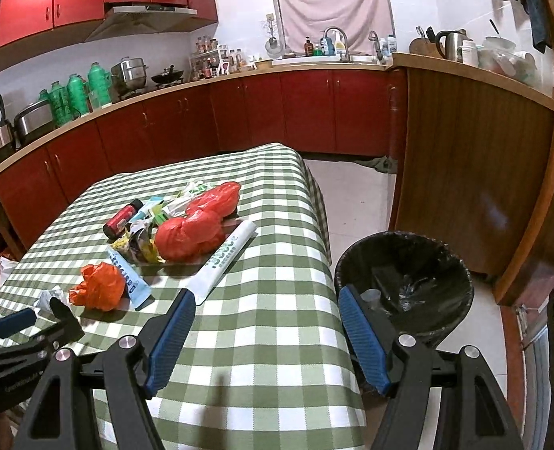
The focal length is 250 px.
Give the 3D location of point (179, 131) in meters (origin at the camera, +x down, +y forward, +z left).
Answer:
(-0.704, 1.640, 0.717)

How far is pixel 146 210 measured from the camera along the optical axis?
0.974 ft

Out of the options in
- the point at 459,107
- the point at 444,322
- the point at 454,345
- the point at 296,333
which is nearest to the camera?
the point at 296,333

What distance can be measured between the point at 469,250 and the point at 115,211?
1.048 meters

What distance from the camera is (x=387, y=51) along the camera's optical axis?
1.575 meters

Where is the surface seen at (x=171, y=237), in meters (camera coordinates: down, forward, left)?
(0.010, 0.195, 0.089)

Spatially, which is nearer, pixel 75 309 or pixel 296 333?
pixel 296 333

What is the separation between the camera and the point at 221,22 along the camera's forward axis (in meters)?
1.834

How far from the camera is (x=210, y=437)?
9.3cm

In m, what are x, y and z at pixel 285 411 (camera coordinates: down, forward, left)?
(0.102, 0.107, -0.006)

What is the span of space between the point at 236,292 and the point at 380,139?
1.780 m

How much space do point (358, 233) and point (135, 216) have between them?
101.7 centimetres

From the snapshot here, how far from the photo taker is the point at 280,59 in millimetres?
1954

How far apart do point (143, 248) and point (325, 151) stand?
5.988 feet

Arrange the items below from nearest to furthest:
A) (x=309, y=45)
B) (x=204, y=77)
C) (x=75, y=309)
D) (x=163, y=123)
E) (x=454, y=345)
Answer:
(x=75, y=309) → (x=454, y=345) → (x=163, y=123) → (x=309, y=45) → (x=204, y=77)

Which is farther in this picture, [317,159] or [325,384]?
[317,159]

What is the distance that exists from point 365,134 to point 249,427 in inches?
73.04

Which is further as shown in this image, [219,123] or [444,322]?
[219,123]

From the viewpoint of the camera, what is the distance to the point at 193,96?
66.45 inches

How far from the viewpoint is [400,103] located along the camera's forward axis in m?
0.640

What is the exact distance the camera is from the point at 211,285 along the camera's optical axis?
0.193m

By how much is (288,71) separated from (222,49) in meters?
0.973

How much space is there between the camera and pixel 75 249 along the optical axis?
0.261 m
